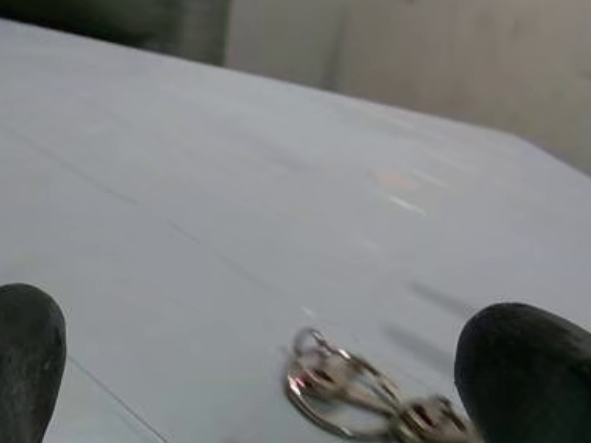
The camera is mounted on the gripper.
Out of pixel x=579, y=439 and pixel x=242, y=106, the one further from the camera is pixel x=242, y=106.
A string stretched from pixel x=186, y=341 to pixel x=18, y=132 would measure 23.6 centimeters.
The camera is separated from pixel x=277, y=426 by 20.0 centimeters.
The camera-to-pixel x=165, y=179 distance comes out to 38.8 centimeters.
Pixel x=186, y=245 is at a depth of 30.6 centimeters.
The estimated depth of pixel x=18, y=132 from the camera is 39.1 centimeters.
